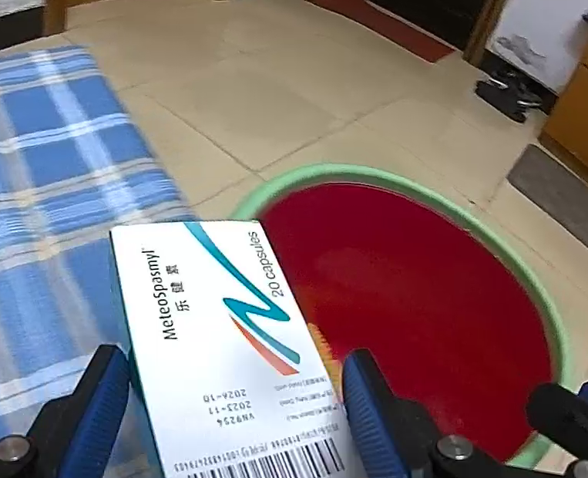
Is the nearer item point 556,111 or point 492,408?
point 492,408

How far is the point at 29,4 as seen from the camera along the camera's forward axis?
1.288 metres

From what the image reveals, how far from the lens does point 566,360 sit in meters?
0.270

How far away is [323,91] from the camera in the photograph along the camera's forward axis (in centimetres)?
161.6

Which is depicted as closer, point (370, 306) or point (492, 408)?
point (492, 408)

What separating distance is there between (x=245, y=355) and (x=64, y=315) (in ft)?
0.356

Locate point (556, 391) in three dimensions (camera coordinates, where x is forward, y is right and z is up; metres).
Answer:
(0.151, 0.099, -0.056)

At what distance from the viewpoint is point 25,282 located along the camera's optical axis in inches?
7.40

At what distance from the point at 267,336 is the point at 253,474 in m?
0.038

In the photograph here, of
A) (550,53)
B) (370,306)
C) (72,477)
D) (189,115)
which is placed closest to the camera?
(72,477)

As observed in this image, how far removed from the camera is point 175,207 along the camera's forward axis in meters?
0.242

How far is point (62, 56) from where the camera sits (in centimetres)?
31.8

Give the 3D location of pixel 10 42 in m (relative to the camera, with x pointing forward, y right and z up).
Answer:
(1.322, -0.963, 0.687)

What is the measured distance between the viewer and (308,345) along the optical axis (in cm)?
12.5

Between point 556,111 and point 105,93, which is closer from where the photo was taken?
point 105,93

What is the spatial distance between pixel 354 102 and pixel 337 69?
0.245 m

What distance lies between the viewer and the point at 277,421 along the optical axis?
108mm

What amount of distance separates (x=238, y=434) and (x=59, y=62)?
1.054ft

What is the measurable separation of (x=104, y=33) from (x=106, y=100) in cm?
151.4

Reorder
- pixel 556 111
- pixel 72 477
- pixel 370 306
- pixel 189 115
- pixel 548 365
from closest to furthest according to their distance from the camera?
pixel 72 477 → pixel 548 365 → pixel 370 306 → pixel 189 115 → pixel 556 111

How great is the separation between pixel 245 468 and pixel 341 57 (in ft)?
6.454

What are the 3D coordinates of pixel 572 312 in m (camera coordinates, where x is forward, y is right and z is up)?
(1.175, 0.800, -0.207)

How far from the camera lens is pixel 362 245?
393 mm
